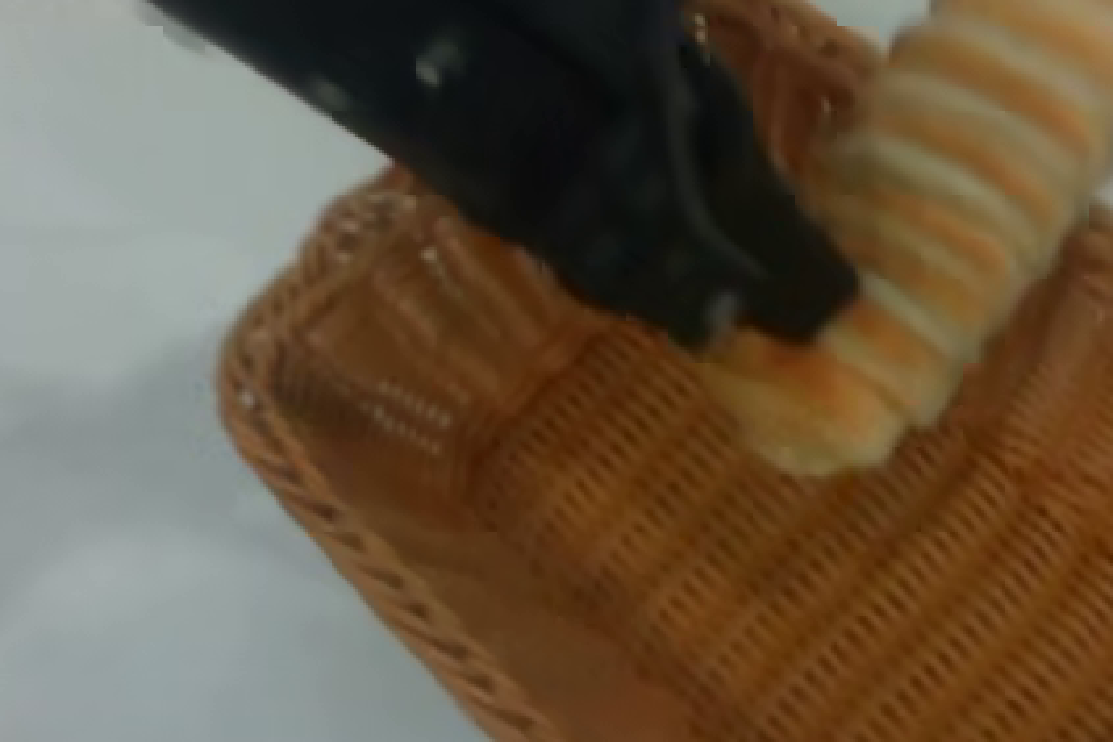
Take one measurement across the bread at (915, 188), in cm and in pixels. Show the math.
True span ≈ 6.0 cm
Edges: (837, 136), (1044, 276)
Span in pixels = √((1044 - 837)² + (276 - 136)²) = 250 px
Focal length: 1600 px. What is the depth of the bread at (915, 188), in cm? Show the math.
Distance from the camera = focal length × true span / span in pixels = 1600 × 6.0 / 250 = 38.4 cm
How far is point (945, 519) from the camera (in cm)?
46.8
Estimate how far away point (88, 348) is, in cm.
55.0
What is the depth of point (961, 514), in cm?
46.8
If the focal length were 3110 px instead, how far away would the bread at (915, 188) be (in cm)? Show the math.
Distance from the camera = focal length × true span / span in pixels = 3110 × 6.0 / 250 = 74.6 cm
